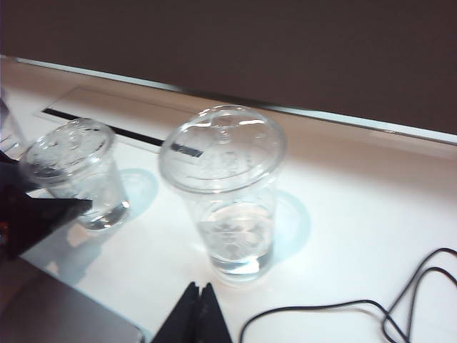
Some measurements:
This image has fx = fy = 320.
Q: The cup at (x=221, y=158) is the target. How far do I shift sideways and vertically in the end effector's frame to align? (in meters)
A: left: 0.002 meters and down: 0.031 meters
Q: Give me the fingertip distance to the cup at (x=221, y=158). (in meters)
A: roughly 0.141 meters
